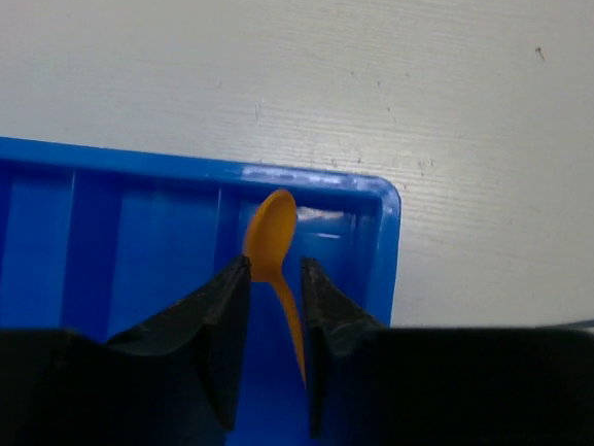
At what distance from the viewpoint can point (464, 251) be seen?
27.3 centimetres

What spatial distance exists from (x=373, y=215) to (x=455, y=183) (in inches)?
3.98

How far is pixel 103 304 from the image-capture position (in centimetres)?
26.1

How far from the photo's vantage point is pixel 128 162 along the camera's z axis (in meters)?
0.20

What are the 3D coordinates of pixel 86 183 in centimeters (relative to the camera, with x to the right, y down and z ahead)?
(-11.9, -2.2, 22.4)

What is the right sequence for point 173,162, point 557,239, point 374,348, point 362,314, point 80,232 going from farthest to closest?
point 557,239
point 80,232
point 173,162
point 362,314
point 374,348

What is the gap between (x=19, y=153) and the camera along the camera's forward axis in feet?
0.64

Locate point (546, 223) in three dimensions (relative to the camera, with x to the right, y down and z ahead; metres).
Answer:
(0.166, 0.000, 0.271)

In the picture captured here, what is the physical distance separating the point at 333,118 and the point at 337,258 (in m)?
0.09

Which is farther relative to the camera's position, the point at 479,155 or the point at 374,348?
the point at 479,155

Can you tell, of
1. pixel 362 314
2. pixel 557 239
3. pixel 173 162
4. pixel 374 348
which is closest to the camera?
pixel 374 348

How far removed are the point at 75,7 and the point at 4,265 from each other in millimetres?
190

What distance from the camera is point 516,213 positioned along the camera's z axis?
0.892ft

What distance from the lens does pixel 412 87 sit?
0.900 ft

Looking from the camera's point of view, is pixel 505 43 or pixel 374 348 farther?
pixel 505 43

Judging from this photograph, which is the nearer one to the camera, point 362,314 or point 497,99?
point 362,314

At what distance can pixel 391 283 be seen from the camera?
0.19 m

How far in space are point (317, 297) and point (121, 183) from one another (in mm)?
206

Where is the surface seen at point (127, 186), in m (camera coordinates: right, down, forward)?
(-0.114, -0.024, 0.269)

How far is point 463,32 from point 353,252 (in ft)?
0.55

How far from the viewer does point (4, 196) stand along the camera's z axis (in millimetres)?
268

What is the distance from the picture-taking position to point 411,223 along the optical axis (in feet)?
0.90

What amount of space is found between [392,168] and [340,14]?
11.2 cm
